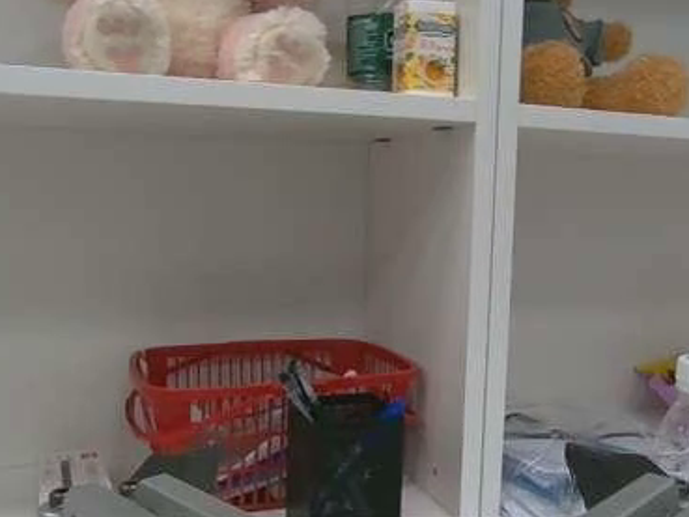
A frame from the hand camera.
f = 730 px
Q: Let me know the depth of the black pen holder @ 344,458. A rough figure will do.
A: Around 0.53 m
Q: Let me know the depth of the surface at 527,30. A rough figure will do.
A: Around 0.71 m
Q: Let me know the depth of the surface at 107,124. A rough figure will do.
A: Around 0.64 m
